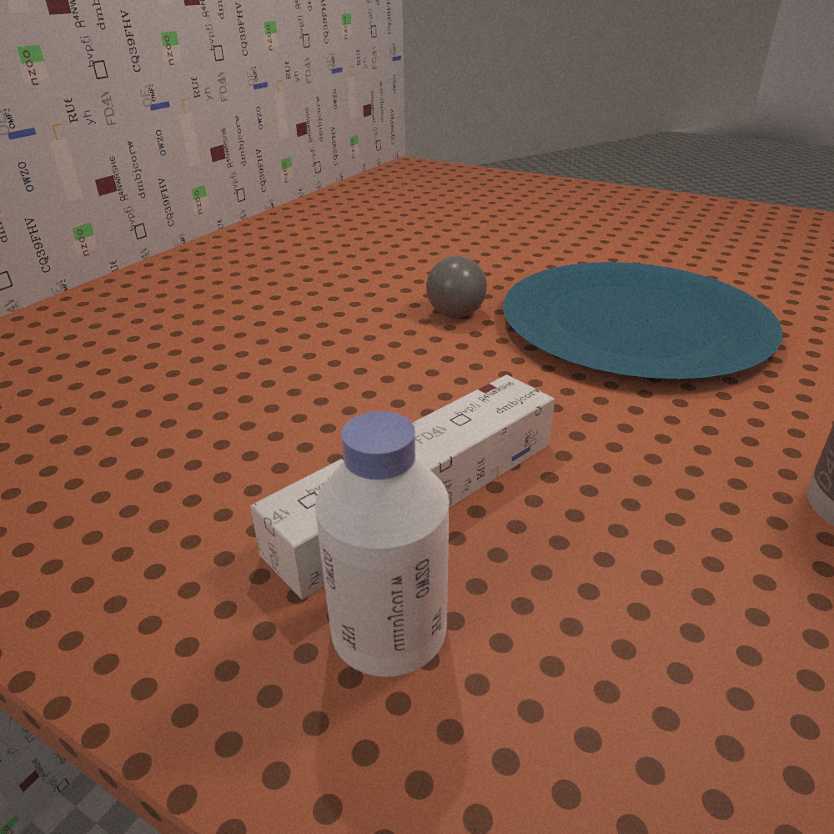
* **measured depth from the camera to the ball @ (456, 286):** 23.5 inches
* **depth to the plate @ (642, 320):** 24.3 inches
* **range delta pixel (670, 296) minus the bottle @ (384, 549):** 15.3 inches
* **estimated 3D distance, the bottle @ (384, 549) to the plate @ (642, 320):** 17.1 inches
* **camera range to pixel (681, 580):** 14.3 inches
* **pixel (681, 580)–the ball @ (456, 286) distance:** 13.0 inches
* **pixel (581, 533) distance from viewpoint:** 15.5 inches
